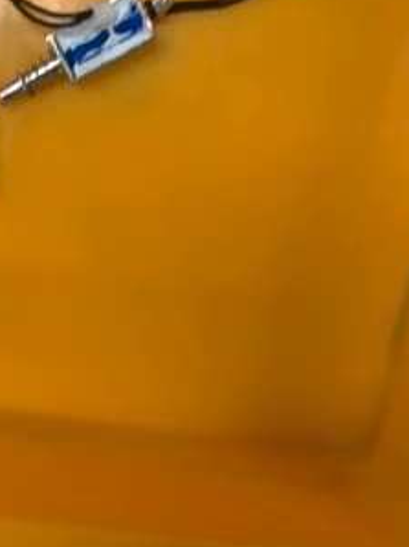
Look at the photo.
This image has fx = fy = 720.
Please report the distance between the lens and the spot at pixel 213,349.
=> about 26.2 cm
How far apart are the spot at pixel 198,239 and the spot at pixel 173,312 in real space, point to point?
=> about 2.8 cm
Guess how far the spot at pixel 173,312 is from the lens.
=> about 25.7 cm
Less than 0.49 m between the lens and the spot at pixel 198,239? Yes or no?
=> yes
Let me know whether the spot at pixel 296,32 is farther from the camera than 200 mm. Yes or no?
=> yes
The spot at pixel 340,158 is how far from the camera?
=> about 25.5 cm
